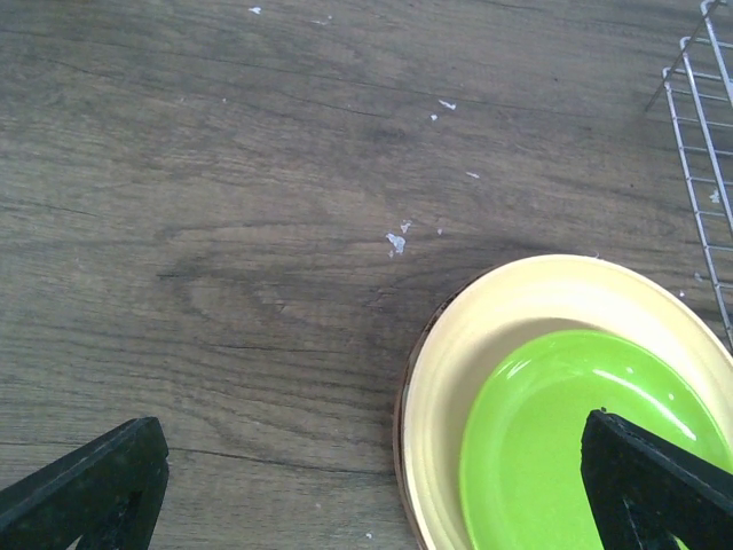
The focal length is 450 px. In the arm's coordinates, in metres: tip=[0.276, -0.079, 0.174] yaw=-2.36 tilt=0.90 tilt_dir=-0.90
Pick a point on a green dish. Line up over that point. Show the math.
Green dish: at (522, 493)
Going straight down, the gripper lands at: (331, 477)
Gap right in the picture: about 0.093 m
Gap up in the picture: about -0.008 m
Picture right, in the arm's axes = (cos(yaw), sin(yaw)) = (cos(-2.36), sin(-2.36)) = (-0.710, -0.704)
Picture up, in the arm's axes = (-sin(yaw), cos(yaw)) = (0.704, -0.710)
Move = gap right * picture right + gap up * picture up = 0.093 * (-0.710, -0.704) + (-0.008) * (0.704, -0.710) = (-0.072, -0.060) m
Target = tip + move = (0.276, -0.079) + (-0.072, -0.060) = (0.204, -0.139) m
Length of the move = sqrt((-0.072)^2 + (-0.060)^2) = 0.094 m
Lined up before the move (within 0.02 m)? 0.094 >= 0.02, so no
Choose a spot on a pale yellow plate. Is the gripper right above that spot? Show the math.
Pale yellow plate: at (528, 298)
Going straight down, the gripper lands at: (331, 477)
Gap right in the picture: about 0.104 m
Gap up in the picture: about 0.089 m
Picture right, in the arm's axes = (cos(yaw), sin(yaw)) = (cos(-2.36), sin(-2.36)) = (-0.710, -0.704)
Picture up, in the arm's axes = (-sin(yaw), cos(yaw)) = (0.704, -0.710)
Move = gap right * picture right + gap up * picture up = 0.104 * (-0.710, -0.704) + 0.089 * (0.704, -0.710) = (-0.011, -0.136) m
Target = tip + move = (0.276, -0.079) + (-0.011, -0.136) = (0.265, -0.215) m
Length of the move = sqrt((-0.011)^2 + (-0.136)^2) = 0.136 m
Lined up (within 0.02 m)? 0.136 >= 0.02, so no
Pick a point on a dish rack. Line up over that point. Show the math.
Dish rack: at (693, 92)
Going straight down, the gripper lands at: (331, 477)
Gap right in the picture: about 0.284 m
Gap up in the picture: about 0.287 m
Picture right, in the arm's axes = (cos(yaw), sin(yaw)) = (cos(-2.36), sin(-2.36)) = (-0.710, -0.704)
Picture up, in the arm's axes = (-sin(yaw), cos(yaw)) = (0.704, -0.710)
Move = gap right * picture right + gap up * picture up = 0.284 * (-0.710, -0.704) + 0.287 * (0.704, -0.710) = (0.000, -0.404) m
Target = tip + move = (0.276, -0.079) + (0.000, -0.404) = (0.276, -0.483) m
Length of the move = sqrt(0.000^2 + (-0.404)^2) = 0.404 m
Lined up before the move (within 0.02 m)? 0.404 >= 0.02, so no
